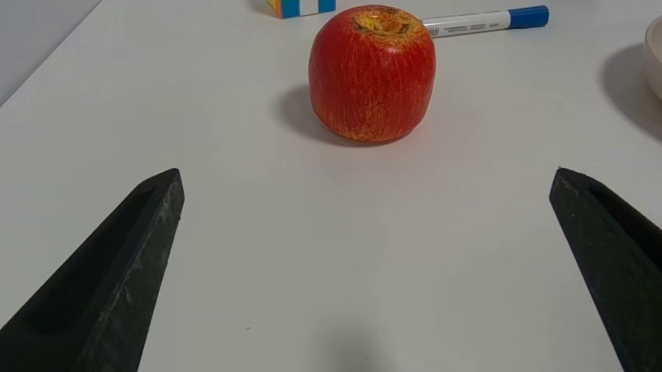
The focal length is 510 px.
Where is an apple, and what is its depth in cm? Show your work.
Position in the image: (371, 73)
Endpoints: (372, 5), (372, 144)
Span in pixels = 144 - 5 = 139 px
Actual span ~ 8.5 cm
Depth = focal length * actual span / span in pixels = 510 * 8.5 / 139 = 31.2 cm
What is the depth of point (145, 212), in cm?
11.1
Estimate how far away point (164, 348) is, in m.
0.230
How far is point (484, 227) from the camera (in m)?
0.278
